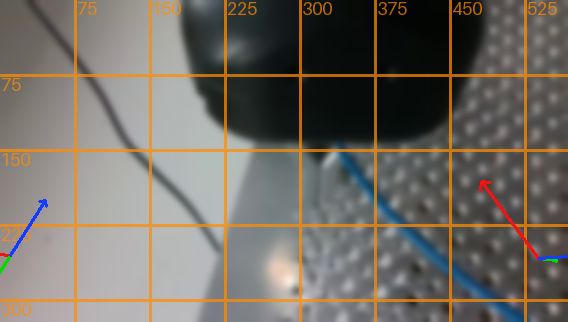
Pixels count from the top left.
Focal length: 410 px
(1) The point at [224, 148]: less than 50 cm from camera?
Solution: No
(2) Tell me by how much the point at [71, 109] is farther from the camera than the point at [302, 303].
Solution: It's 92.6 cm deeper.
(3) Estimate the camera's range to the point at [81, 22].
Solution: Maybe 128.4 cm.
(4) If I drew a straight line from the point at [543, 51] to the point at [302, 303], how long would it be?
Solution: Around 24.5 cm.
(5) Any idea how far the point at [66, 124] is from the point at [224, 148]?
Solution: Estimated: 54.0 cm.
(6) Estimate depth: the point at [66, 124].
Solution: Its depth is about 116.5 cm.
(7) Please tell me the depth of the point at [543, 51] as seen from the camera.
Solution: Depth: 29.2 cm.
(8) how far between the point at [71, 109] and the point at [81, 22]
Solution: Just about 30.7 cm.
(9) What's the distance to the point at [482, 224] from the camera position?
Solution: Somewhere near 25.1 cm.
